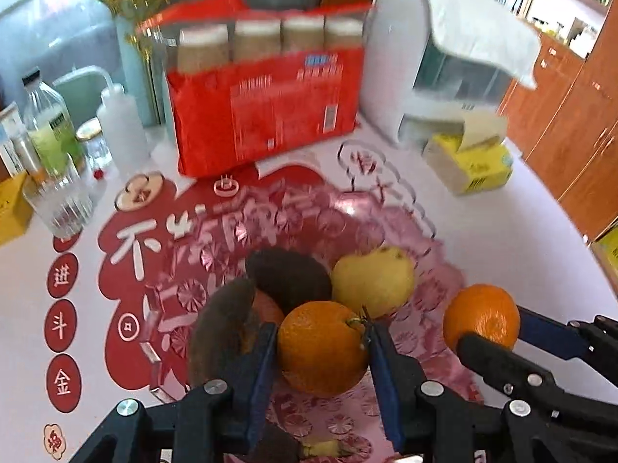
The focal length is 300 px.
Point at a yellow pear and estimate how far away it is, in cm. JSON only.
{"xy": [372, 284], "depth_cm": 23.4}
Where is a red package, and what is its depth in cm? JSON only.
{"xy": [262, 116], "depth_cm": 34.1}
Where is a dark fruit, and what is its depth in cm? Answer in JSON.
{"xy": [289, 277], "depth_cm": 25.0}
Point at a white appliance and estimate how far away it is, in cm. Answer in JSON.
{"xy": [418, 87], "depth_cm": 36.1}
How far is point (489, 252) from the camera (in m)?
0.373
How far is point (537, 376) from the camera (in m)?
0.092
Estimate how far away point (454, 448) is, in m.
0.053
